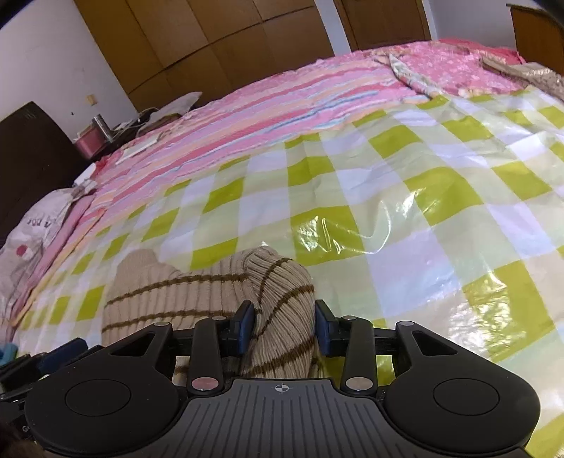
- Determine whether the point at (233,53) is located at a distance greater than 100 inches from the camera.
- No
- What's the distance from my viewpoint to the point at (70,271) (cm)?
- 40 centimetres
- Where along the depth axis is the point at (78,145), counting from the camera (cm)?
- 107 centimetres
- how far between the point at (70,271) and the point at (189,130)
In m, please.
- 0.53 metres
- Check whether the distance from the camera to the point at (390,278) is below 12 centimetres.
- No
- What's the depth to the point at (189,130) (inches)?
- 28 inches
